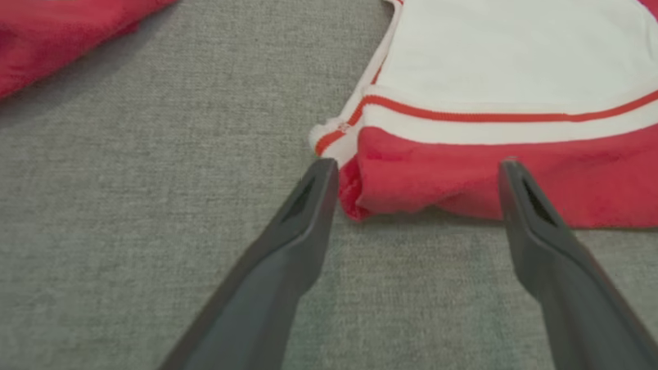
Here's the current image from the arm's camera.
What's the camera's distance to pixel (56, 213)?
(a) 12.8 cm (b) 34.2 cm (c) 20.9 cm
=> a
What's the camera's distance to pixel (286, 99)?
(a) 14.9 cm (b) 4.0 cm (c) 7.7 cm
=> a
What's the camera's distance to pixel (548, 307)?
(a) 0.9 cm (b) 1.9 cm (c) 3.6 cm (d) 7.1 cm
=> d
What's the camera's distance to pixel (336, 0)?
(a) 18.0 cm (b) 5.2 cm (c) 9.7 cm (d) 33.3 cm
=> a
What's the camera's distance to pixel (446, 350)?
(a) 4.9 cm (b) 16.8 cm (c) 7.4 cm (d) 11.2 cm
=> d
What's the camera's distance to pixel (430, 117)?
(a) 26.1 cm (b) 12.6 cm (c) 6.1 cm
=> b
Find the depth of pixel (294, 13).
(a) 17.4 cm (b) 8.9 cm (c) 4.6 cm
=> a
